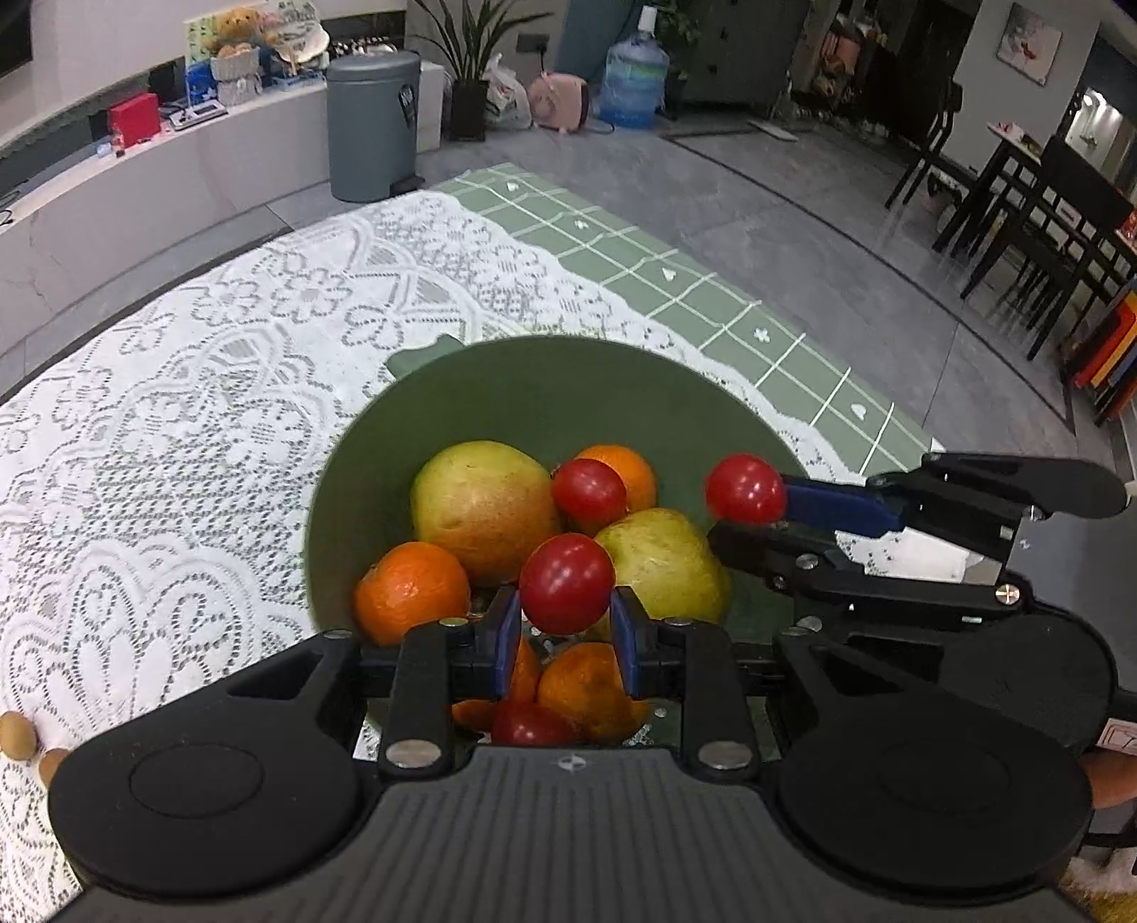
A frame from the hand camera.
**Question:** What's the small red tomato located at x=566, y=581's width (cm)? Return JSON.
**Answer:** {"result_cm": 3.0}

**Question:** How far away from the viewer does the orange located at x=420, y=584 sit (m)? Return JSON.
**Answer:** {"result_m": 0.175}

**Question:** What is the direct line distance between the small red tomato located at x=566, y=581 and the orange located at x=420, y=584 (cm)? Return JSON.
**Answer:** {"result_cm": 5.8}

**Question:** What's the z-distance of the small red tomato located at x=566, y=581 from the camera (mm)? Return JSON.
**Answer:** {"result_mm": 148}

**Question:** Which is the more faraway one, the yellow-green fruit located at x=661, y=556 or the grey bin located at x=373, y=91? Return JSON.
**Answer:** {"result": "grey bin"}

